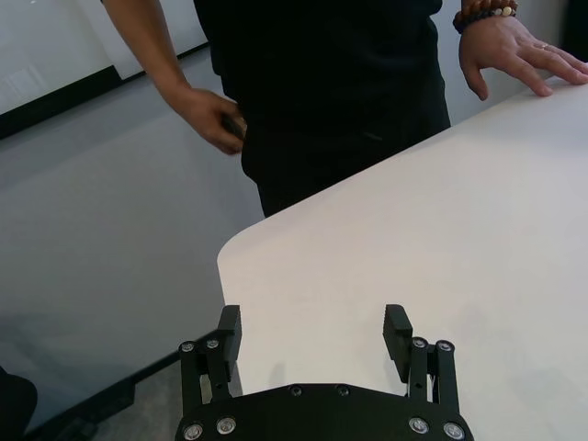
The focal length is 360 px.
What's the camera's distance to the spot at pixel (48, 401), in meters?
1.405 meters
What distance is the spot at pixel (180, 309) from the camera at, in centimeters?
143.0 centimeters
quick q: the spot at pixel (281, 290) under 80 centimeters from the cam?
Yes
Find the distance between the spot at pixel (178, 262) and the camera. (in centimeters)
134.3 centimeters
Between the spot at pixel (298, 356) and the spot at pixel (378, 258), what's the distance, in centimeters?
11.6 centimeters
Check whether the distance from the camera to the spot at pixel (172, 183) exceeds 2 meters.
No
